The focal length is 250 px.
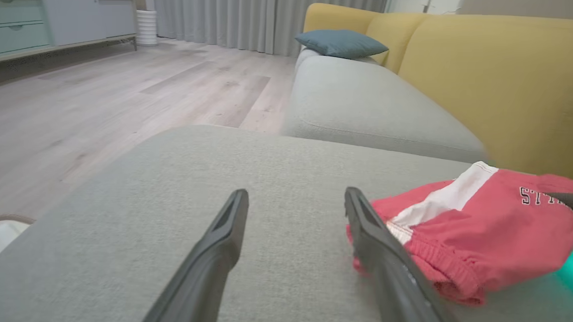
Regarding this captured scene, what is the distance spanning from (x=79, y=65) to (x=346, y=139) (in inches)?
93.32

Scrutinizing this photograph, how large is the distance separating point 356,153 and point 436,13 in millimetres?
1999

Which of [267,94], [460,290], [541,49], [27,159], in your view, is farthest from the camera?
[267,94]

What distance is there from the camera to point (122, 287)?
0.622 ft

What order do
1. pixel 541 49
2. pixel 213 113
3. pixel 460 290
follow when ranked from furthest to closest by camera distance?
1. pixel 213 113
2. pixel 541 49
3. pixel 460 290

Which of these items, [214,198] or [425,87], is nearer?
[214,198]

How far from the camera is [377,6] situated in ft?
10.70

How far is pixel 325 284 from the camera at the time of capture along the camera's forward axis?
0.665 ft

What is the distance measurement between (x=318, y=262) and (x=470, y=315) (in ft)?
0.44

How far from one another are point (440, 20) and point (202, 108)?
135.6cm

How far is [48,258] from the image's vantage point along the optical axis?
208mm

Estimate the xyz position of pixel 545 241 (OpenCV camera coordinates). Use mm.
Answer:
(238, 74, 204)

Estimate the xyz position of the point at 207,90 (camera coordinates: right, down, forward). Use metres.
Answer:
(-0.566, -0.503, 1.805)

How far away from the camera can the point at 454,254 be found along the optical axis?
0.18m

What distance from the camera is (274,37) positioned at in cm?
356.0

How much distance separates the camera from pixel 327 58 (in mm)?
1425

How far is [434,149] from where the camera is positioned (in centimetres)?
61.9

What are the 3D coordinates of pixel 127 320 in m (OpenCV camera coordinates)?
(-0.115, 0.115, 0.169)

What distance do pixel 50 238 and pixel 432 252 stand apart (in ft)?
1.12

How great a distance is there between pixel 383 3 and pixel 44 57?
12.112 ft

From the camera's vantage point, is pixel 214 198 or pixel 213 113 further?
pixel 213 113

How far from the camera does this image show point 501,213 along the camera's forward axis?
0.718ft

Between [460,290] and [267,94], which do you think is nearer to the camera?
[460,290]
